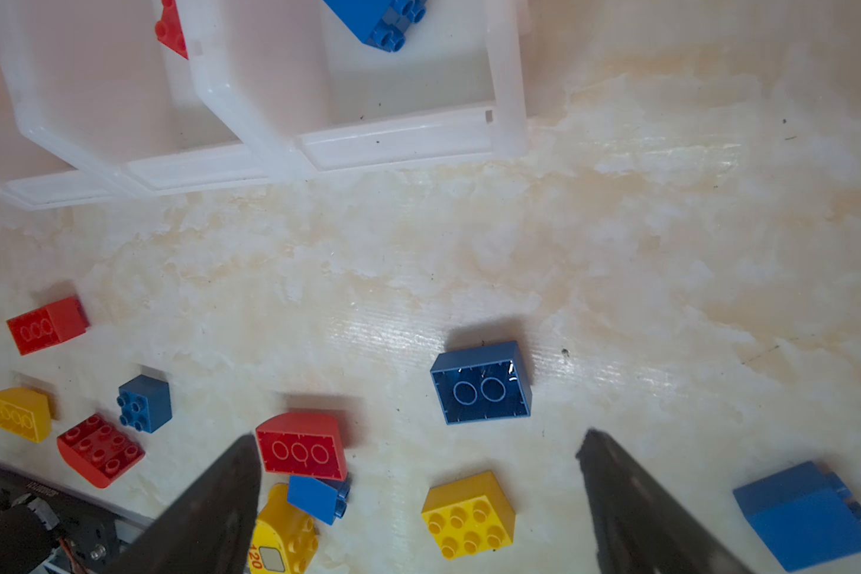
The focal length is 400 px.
Operator: A curtain drawn across the picture starting from the left side would cover which first, the red lego @ (298, 438) or the yellow lego @ (468, 515)?
Robot: the red lego
Operator: Which way, right or left, should a helper shove the red lego @ (298, 438), as seen by the camera, so the gap between it and the gripper grows?
Robot: left
Operator: If this photo were flipped upside down, would the blue lego @ (377, 2) appear above the yellow lego @ (468, 515)?
Robot: no
Operator: In OpenGL-style texture coordinates with v = 0 at the bottom of the image, which has the smaller v, the blue brick @ (480, 379) or the yellow lego @ (468, 515)?
Robot: the yellow lego
